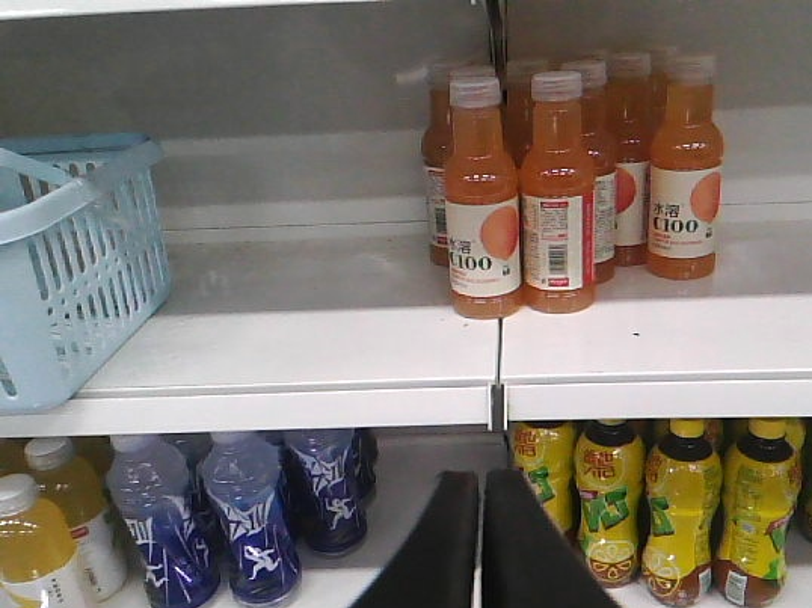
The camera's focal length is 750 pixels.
What is the longest measurement of the peach drink bottle at (559, 174)?

Around 198 mm

